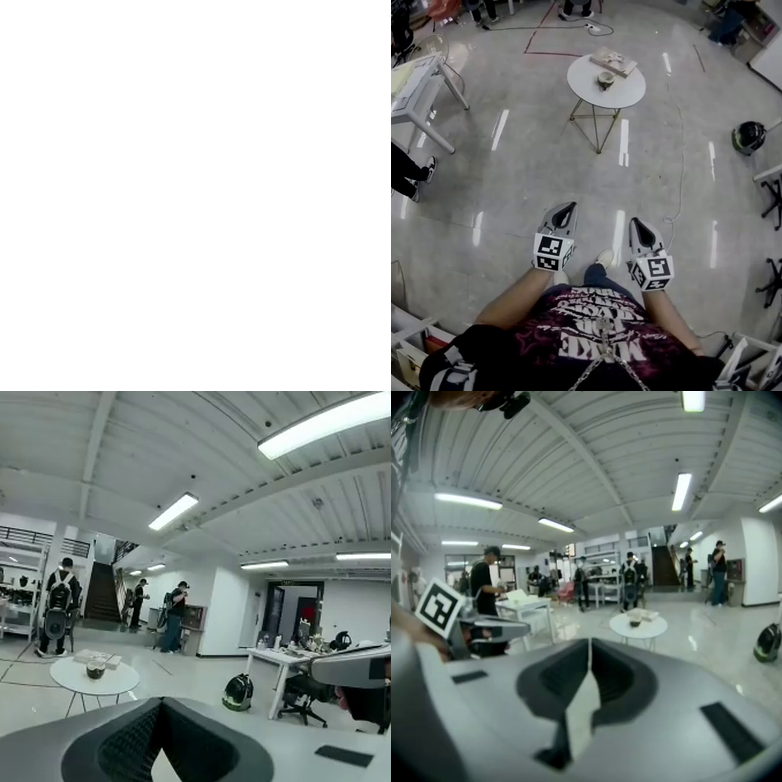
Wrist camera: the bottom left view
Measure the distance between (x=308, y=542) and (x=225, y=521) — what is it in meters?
1.805

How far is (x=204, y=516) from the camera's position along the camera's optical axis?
3.177m

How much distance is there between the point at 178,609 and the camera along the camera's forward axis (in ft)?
13.536

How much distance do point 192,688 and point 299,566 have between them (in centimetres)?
400.0

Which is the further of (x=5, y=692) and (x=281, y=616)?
(x=281, y=616)

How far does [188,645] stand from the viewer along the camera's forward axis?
4128mm

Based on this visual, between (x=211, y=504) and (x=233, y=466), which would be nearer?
(x=233, y=466)

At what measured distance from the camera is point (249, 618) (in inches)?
216.72

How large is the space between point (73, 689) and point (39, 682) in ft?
5.000

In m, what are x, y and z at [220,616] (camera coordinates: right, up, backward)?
(0.688, -0.785, -4.628)

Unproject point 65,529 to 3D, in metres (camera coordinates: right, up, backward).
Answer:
(-2.841, 1.399, -3.203)

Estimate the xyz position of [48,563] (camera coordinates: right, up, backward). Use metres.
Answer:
(-3.128, 0.625, -2.943)

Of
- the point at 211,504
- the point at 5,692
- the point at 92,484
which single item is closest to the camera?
the point at 5,692

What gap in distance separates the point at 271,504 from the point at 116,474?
93.19 inches

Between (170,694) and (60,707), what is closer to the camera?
(60,707)

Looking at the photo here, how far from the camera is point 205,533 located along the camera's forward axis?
377.8 centimetres

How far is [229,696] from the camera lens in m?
1.901

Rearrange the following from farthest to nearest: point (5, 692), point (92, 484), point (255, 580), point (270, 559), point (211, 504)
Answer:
point (255, 580) > point (270, 559) > point (211, 504) > point (92, 484) > point (5, 692)

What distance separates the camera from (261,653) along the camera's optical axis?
2.141 meters

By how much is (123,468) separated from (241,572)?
4093 millimetres

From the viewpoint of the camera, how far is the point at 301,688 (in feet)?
5.808

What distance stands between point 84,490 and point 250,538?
3.330 metres

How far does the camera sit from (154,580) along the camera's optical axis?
6.580 metres
